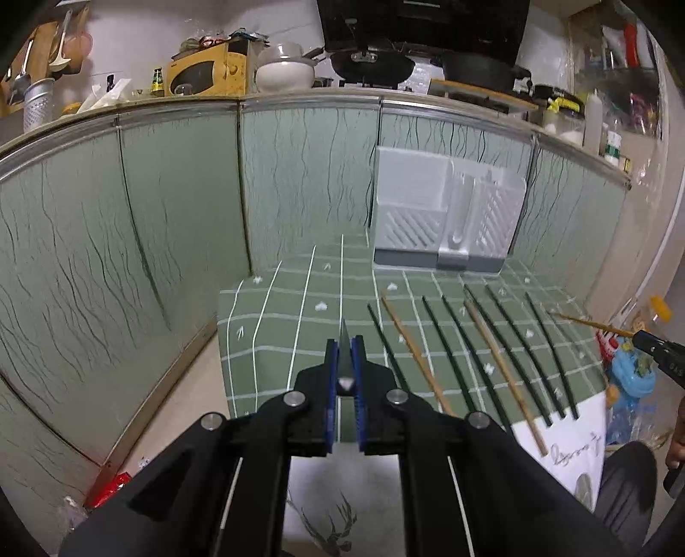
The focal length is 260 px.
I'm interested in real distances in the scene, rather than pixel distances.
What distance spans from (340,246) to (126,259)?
47.7 cm

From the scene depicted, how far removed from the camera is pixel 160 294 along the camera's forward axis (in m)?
0.566

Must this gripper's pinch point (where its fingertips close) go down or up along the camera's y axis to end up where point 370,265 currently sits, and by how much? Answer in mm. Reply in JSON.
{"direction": "up", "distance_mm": 65}

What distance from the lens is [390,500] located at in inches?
5.87

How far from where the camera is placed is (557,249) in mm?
636

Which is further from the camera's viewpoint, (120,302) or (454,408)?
(120,302)

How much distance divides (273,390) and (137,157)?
0.558m

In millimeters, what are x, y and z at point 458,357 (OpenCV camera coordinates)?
(133, 83, 272)

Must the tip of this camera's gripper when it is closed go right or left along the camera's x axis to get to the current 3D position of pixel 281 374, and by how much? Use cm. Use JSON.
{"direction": "left", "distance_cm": 6.0}

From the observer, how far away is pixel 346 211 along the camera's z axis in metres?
0.792

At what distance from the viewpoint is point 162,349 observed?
0.589 meters

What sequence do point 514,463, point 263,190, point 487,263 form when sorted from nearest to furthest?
point 514,463, point 487,263, point 263,190

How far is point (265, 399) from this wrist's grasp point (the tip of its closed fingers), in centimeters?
15.2

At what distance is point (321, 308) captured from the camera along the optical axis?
0.332 meters

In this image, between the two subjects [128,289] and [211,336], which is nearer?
[128,289]

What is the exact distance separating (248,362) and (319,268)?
0.621ft

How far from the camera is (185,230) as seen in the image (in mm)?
621

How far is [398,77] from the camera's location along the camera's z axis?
0.745 m

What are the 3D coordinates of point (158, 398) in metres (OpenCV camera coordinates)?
(-0.529, 0.329, 0.569)

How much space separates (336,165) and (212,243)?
1.483 feet

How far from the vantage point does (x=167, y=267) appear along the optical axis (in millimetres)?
577

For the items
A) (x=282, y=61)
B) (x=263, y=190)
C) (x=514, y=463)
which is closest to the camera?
(x=514, y=463)

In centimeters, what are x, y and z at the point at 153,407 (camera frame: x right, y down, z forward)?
(-53.8, 35.3, 54.8)

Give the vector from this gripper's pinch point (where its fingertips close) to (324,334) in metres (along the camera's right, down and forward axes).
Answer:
(-0.019, 0.023, 0.164)

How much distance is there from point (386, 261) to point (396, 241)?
0.038 metres

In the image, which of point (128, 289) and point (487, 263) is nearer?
point (487, 263)

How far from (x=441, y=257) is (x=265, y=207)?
0.658m
